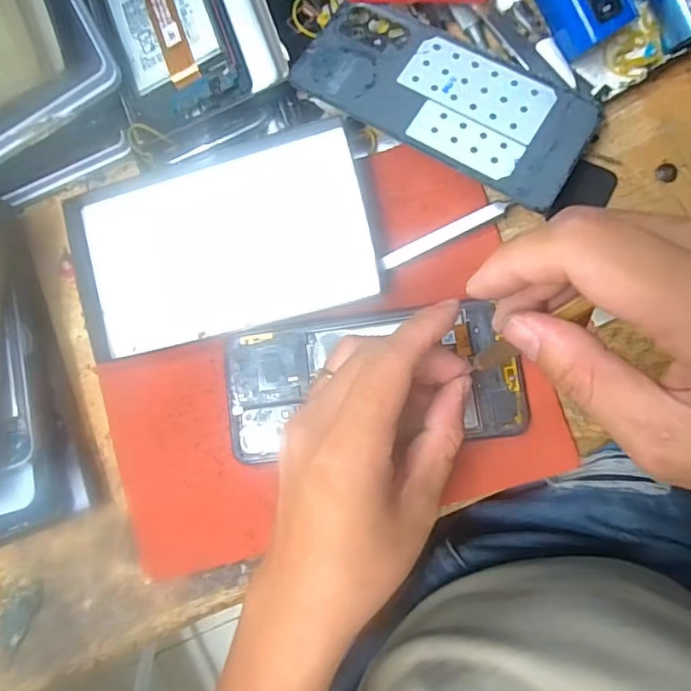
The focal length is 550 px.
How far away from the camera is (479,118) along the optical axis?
29.3 cm

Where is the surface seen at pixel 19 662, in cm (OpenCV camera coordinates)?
(-19.5, 18.9, 33.2)

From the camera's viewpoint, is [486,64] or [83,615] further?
[83,615]

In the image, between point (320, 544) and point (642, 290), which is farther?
point (320, 544)

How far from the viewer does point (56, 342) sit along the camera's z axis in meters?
0.345

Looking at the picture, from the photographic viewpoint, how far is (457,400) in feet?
0.841

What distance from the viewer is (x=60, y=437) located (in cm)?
32.6

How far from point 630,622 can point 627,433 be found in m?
0.188

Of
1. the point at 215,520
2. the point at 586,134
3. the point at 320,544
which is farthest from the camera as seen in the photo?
the point at 215,520

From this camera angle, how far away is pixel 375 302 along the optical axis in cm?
31.6

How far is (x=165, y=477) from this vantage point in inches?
12.79

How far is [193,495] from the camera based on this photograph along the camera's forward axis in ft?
1.059

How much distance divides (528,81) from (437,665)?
1.108 feet

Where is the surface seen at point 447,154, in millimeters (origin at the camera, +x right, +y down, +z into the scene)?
(54, -101, 288)

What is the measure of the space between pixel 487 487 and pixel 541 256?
176mm

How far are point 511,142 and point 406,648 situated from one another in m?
0.320

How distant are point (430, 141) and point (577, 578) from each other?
0.286m

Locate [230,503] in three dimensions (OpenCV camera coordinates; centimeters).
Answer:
(-6.6, 9.1, 31.9)

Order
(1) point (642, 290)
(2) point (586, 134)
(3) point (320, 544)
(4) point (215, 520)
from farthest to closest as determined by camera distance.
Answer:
(4) point (215, 520) → (2) point (586, 134) → (3) point (320, 544) → (1) point (642, 290)

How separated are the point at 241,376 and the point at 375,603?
140mm

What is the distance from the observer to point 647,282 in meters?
0.143

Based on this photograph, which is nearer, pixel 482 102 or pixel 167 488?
pixel 482 102

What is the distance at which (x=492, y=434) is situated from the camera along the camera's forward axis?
0.297 metres
